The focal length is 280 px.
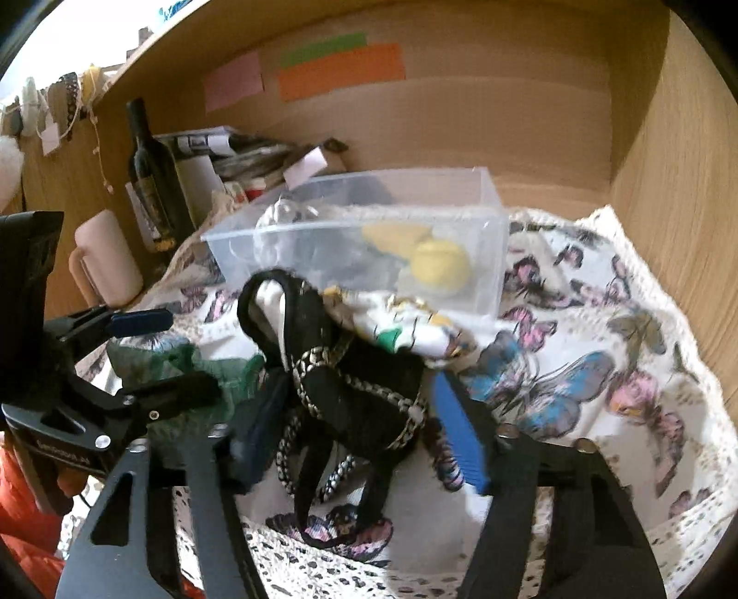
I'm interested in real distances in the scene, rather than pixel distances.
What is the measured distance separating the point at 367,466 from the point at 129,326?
191mm

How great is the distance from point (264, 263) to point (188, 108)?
1.636 ft

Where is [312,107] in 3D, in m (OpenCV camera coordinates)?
(-0.079, -0.317, 0.370)

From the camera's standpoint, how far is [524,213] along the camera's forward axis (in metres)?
0.294

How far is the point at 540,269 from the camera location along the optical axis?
0.230 meters

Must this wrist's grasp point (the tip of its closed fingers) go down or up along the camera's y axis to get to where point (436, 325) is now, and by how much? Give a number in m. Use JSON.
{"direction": "up", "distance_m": 0.027}

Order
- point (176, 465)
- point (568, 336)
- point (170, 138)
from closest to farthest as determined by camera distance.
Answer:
1. point (176, 465)
2. point (568, 336)
3. point (170, 138)

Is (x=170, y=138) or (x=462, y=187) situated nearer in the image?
(x=462, y=187)

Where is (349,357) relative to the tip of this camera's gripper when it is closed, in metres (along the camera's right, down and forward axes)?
(-0.007, -0.011, 0.009)

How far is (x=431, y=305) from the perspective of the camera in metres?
0.204

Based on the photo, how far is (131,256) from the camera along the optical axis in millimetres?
344

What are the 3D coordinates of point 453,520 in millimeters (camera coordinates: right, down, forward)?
(38, 89, 89)

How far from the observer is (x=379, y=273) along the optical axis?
20.1 centimetres

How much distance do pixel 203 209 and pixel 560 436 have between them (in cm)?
50.8

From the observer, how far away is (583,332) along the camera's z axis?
0.482 feet

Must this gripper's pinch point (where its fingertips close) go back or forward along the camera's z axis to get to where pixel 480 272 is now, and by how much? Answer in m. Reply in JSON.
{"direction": "forward", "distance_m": 0.045}

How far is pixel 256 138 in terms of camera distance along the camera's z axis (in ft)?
1.245

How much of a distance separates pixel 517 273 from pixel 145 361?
0.287m

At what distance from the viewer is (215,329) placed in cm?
23.1

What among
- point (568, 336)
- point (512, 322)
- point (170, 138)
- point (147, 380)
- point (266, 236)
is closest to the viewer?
point (147, 380)

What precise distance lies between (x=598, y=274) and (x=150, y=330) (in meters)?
0.399

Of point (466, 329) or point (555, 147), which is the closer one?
point (466, 329)

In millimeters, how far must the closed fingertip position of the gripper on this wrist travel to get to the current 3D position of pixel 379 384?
10

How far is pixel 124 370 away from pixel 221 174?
1.133ft

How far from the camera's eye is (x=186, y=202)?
0.350m

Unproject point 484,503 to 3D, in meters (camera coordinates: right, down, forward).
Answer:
(0.051, 0.082, 0.089)

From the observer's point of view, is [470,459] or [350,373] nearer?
[470,459]
